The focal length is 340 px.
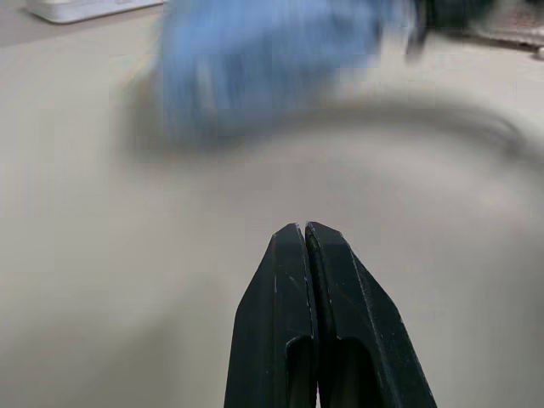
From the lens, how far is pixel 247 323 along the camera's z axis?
0.202ft

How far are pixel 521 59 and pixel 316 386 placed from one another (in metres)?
0.519

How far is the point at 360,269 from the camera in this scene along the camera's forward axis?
7.2cm

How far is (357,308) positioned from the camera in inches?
2.47

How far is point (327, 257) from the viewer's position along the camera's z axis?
2.87 inches

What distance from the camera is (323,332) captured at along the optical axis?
0.062m

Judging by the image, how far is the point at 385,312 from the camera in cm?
6.4

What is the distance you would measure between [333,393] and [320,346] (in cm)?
1.1

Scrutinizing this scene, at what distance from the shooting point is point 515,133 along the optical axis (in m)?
0.277

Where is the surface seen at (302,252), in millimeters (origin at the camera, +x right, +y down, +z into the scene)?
(7, 10, 76)

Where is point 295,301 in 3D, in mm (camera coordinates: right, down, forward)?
(4, 18, 63)

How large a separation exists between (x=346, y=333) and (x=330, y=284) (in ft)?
0.036

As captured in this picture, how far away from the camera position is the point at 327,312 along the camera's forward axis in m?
0.062

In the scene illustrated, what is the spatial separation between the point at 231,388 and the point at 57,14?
52.3 centimetres

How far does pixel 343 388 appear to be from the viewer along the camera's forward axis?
6.1 centimetres

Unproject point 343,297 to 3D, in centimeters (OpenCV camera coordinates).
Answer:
(1.4, 1.8, 6.4)
